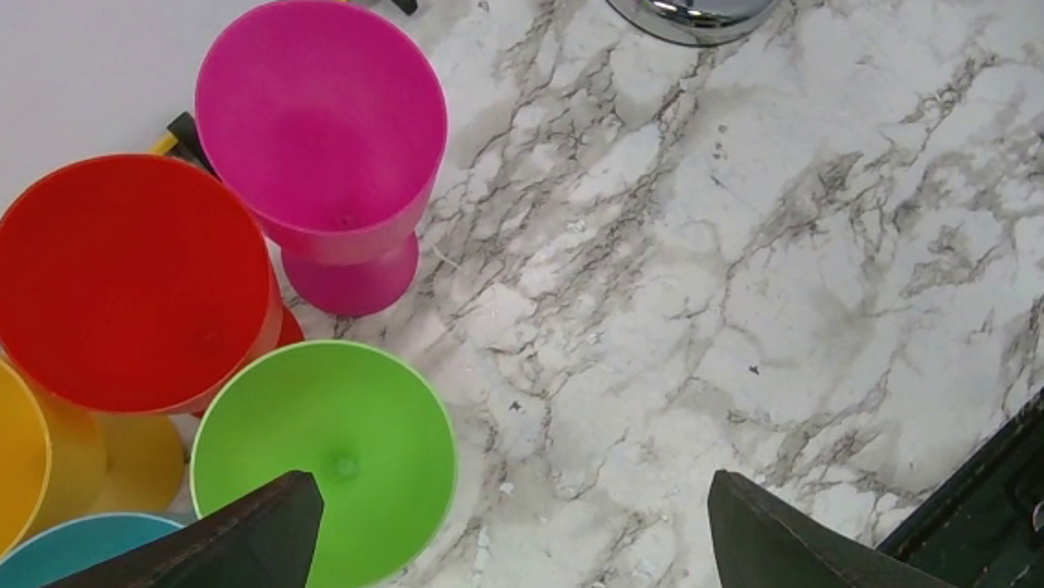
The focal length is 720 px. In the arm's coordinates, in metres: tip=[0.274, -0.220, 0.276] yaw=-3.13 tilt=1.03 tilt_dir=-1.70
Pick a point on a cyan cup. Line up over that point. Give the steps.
Cyan cup: pixel (76, 544)
Where the gripper would land: (431, 496)
Offset right in the picture: about -0.123 m
Offset up in the picture: about -0.017 m
Picture right, in the arm's axes = (cos(yaw), sin(yaw)) = (cos(-3.13), sin(-3.13)) = (-1.000, -0.012)
Picture up, in the arm's axes = (-sin(yaw), cos(yaw)) = (0.012, -1.000)
Move = offset right * picture right + offset up * picture up = -0.123 * (-1.000, -0.012) + (-0.017) * (0.012, -1.000) = (0.123, 0.018) m
Goal = tip + move = (0.274, -0.220) + (0.123, 0.018) = (0.397, -0.202) m
Length of the move = sqrt(0.123^2 + 0.018^2) = 0.124 m
Lined up before the move (within 0.02 m)? 0.124 >= 0.02, so no
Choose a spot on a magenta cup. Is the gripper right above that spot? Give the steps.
Magenta cup: pixel (322, 103)
Where the gripper would land: (431, 496)
Offset right in the picture: about -0.055 m
Offset up in the picture: about 0.158 m
Picture right, in the arm's axes = (cos(yaw), sin(yaw)) = (cos(-3.13), sin(-3.13)) = (-1.000, -0.012)
Picture up, in the arm's axes = (-sin(yaw), cos(yaw)) = (0.012, -1.000)
Move = offset right * picture right + offset up * picture up = -0.055 * (-1.000, -0.012) + 0.158 * (0.012, -1.000) = (0.057, -0.157) m
Goal = tip + move = (0.274, -0.220) + (0.057, -0.157) = (0.331, -0.377) m
Length of the move = sqrt(0.057^2 + (-0.157)^2) = 0.167 m
Lined up (within 0.02 m)? 0.167 >= 0.02, so no
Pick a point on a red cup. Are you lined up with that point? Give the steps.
Red cup: pixel (133, 287)
Where the gripper would land: (431, 496)
Offset right in the picture: about -0.121 m
Offset up in the picture: about 0.077 m
Picture right, in the arm's axes = (cos(yaw), sin(yaw)) = (cos(-3.13), sin(-3.13)) = (-1.000, -0.012)
Picture up, in the arm's axes = (-sin(yaw), cos(yaw)) = (0.012, -1.000)
Move = offset right * picture right + offset up * picture up = -0.121 * (-1.000, -0.012) + 0.077 * (0.012, -1.000) = (0.122, -0.076) m
Goal = tip + move = (0.274, -0.220) + (0.122, -0.076) = (0.396, -0.296) m
Length of the move = sqrt(0.122^2 + (-0.076)^2) = 0.144 m
Lined up (within 0.02 m)? 0.144 >= 0.02, so no
